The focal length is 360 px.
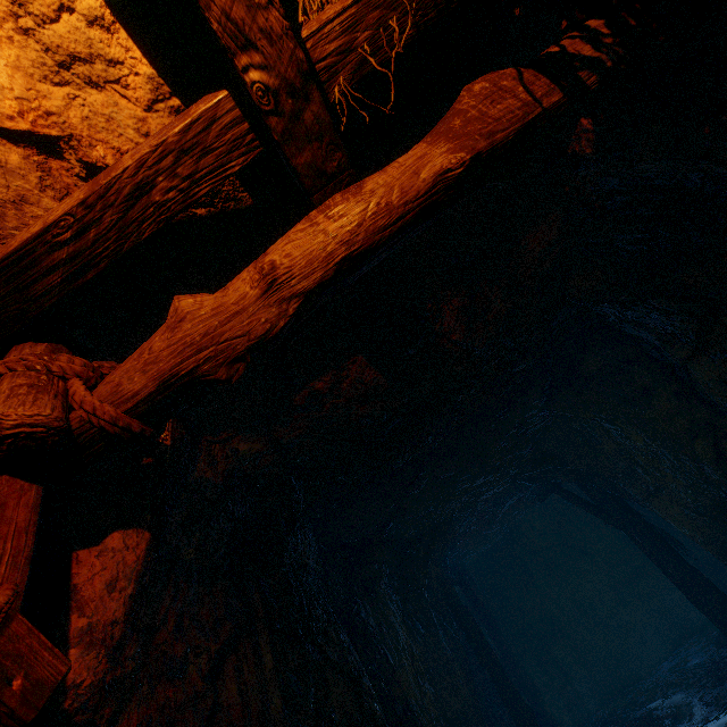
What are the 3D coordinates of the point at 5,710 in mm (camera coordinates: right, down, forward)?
(-1050, 1017, 1065)

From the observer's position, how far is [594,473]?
7.95 metres

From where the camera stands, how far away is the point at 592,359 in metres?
5.64

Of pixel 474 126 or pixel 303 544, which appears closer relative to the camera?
pixel 474 126

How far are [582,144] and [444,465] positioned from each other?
4.82 m

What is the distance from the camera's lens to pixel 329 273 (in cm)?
177

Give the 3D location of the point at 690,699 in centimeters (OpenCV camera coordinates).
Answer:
(611, 628, 680)

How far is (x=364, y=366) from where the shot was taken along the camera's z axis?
3629 millimetres

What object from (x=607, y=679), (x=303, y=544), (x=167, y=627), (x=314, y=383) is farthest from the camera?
(x=607, y=679)

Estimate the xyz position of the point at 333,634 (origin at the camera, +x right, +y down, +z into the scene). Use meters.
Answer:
(-0.32, 2.91, 3.91)

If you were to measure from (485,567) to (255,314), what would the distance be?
13.9 m

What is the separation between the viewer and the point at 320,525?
5547 mm

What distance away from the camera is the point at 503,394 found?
5.58m

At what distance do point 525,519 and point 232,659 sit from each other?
38.7 feet

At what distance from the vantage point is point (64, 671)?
3.97 ft

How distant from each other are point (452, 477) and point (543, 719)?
727cm

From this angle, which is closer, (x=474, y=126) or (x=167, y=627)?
(x=474, y=126)

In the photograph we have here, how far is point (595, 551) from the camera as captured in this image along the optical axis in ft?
37.9

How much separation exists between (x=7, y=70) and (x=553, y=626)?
15077mm

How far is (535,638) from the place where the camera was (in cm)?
1120

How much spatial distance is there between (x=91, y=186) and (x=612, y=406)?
6800 millimetres

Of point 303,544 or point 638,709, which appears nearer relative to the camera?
point 303,544

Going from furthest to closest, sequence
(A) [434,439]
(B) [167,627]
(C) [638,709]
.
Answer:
(C) [638,709] > (A) [434,439] > (B) [167,627]
